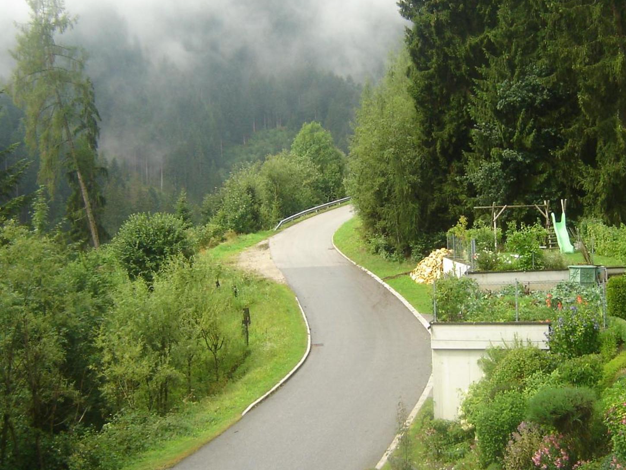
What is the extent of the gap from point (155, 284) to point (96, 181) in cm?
1692

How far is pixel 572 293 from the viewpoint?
14.9 m

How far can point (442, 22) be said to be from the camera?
32.0 m

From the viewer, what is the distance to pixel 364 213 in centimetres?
3463

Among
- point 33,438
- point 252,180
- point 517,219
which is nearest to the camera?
point 33,438

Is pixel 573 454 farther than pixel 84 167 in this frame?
No

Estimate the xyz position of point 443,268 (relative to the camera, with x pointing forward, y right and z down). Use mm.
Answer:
(25817, 4966, 1290)

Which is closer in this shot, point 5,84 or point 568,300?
point 568,300

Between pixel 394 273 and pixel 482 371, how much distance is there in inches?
662

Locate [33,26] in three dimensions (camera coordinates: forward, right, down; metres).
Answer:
(35.02, -13.84, -10.32)

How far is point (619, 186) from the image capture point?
24608 mm

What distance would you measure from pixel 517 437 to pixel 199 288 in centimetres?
1497

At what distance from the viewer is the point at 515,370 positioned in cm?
1284

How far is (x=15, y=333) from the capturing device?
15.5m

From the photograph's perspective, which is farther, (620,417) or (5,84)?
(5,84)

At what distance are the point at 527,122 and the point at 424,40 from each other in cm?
740

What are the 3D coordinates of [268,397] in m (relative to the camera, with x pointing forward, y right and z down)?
(18.41, -1.18, 4.37)

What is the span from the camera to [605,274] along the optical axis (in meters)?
16.0

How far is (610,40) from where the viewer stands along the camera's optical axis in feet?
79.9

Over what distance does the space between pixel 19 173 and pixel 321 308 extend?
14953 millimetres

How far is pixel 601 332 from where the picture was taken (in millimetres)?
13192

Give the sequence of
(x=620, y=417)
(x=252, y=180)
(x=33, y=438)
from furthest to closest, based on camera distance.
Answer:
(x=252, y=180) → (x=33, y=438) → (x=620, y=417)

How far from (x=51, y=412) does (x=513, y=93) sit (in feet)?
68.8
